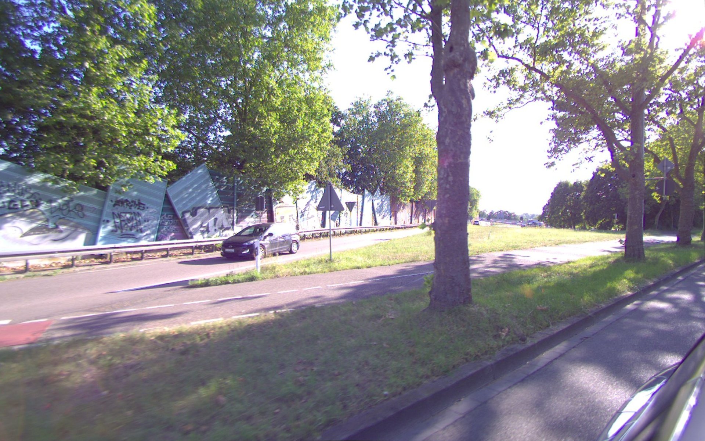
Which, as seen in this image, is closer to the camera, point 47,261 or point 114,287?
point 114,287

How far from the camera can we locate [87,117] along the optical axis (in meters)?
15.4

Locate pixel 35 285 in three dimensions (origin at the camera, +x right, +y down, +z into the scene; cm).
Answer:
(-780, 167, 911)

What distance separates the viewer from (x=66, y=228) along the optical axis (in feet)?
44.6

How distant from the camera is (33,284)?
9.30 meters

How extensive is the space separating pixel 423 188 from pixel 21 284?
53911mm

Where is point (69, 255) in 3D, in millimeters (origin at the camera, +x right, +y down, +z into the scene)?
(-10435, 1432, 13663)

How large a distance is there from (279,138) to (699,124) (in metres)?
22.4

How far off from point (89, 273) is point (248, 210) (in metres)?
12.2

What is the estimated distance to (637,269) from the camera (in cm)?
940

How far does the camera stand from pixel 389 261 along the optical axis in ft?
43.8

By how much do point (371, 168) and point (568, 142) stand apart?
25.8m

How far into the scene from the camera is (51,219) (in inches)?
519

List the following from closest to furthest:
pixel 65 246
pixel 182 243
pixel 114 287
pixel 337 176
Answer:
pixel 114 287 → pixel 65 246 → pixel 182 243 → pixel 337 176

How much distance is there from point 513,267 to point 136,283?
11.3 meters

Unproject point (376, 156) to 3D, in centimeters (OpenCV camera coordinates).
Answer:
(370, -756, 4760)

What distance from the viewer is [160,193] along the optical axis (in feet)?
55.9

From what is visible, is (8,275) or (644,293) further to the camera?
(8,275)

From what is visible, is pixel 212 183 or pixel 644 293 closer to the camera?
pixel 644 293

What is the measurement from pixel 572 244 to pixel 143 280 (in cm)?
2212

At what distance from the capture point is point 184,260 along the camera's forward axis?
14426mm

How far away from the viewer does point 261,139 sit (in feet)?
65.8

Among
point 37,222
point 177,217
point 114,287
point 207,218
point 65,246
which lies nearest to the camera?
point 114,287
